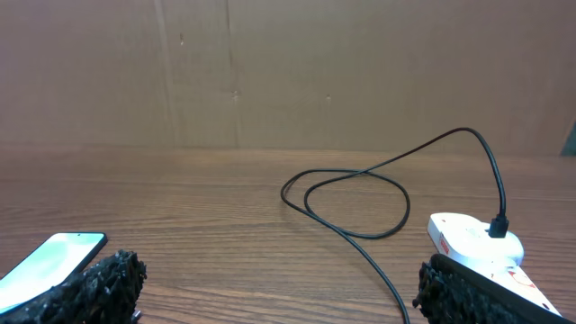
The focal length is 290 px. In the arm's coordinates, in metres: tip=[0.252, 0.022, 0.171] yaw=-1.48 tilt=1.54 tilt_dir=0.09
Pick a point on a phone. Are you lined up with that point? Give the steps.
Phone: at (68, 250)
Spot straight below the gripper: below the picture
Offset right in the picture ≈ -0.270 m
Offset up in the picture ≈ 0.197 m
Picture right, in the arm's axes = (cos(yaw), sin(yaw)) = (cos(-1.48), sin(-1.48)) = (0.091, -0.996)
Picture up, in the arm's axes = (-sin(yaw), cos(yaw)) = (0.996, 0.091)
Move = offset right * picture right + offset up * picture up = -0.270 * (0.091, -0.996) + 0.197 * (0.996, 0.091) = (0.172, 0.287) m
Goal = tip + move = (0.252, 0.022) + (0.172, 0.287) = (0.424, 0.309) m
Distance to move = sqrt(0.172^2 + 0.287^2) = 0.335 m
Lined up (within 0.02 m)? 0.335 >= 0.02, so no
